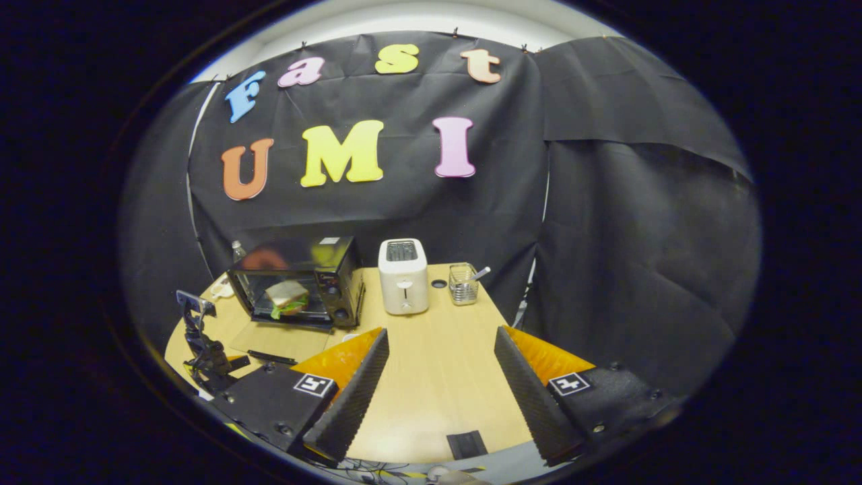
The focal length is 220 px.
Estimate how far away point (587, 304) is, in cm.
65.9
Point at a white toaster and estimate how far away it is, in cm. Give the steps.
Location: (402, 263)
Edges: (379, 277), (426, 275)
Size in pixels = sqrt((426 - 379)**2 + (277 - 275)**2) = 47 px
Physical size ~ 11.7 cm
Distance from the camera = focal length * physical size / size in pixels = 220 * 11.7 / 47 = 54.8 cm
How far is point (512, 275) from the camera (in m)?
1.015
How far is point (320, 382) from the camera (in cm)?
6.3
